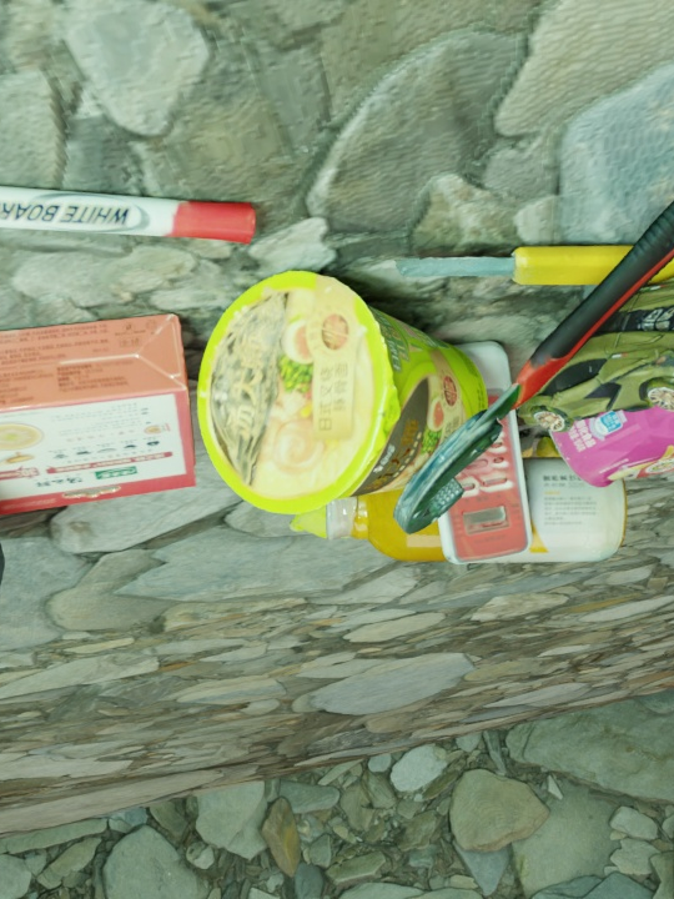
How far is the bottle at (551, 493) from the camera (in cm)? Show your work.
Endpoints: (322, 512), (626, 510)
Real size ≈ 19.5 cm
Size in pixels = sqrt((626 - 322)^2 + (512 - 510)^2) = 304 px
Focal length ≈ 1150 px
Distance = focal length * real size / size in pixels = 1150 * 19.5 / 304 = 73.8 cm
